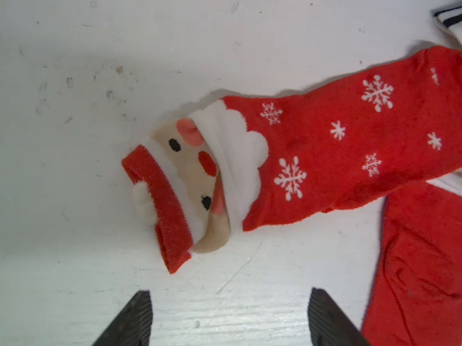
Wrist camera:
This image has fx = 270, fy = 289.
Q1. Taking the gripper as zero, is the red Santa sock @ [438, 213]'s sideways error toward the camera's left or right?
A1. Right.

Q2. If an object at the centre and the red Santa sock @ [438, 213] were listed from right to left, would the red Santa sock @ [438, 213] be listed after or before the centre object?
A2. Before.

